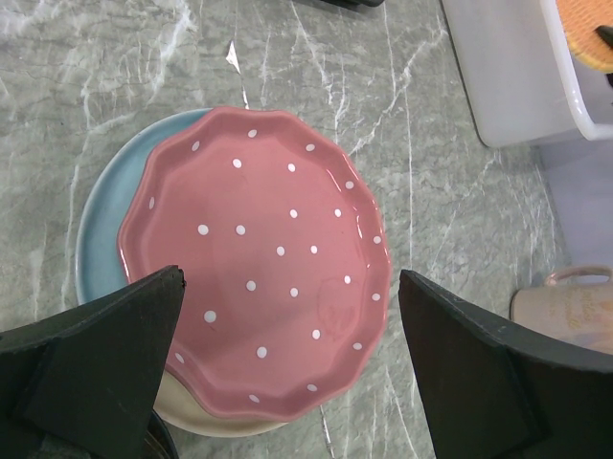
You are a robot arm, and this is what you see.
Prompt: Which side of the image centre is crowded by the pale blue plate located at (x=99, y=273), left or right?
Response: Left.

Prompt: Within the frame, could more equal-width items be lined up side by side to the left of the pale blue plate located at (x=99, y=273) than to its right?
Response: No.

